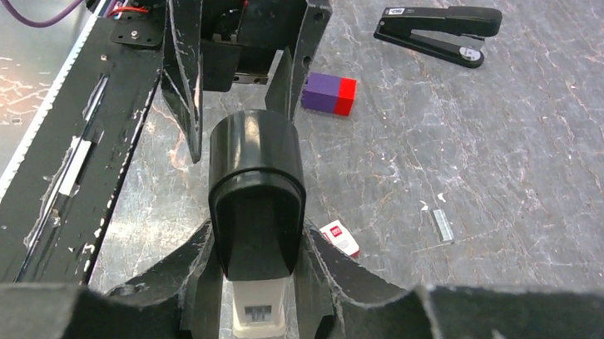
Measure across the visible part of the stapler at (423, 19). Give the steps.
Physical size ≈ 13.4 cm
Edge pixels: (386, 8), (484, 39)
Apparent size = √((484 − 386)² + (39 − 8)²) = 103 px
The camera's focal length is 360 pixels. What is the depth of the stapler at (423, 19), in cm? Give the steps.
Distance = focal length × physical size ÷ apparent size = 360 × 13.4 ÷ 103 = 46.8 cm
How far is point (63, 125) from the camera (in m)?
0.42
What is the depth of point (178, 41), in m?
0.24
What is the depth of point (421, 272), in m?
0.36
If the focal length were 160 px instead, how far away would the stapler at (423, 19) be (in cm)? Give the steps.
Distance = focal length × physical size ÷ apparent size = 160 × 13.4 ÷ 103 = 20.8 cm
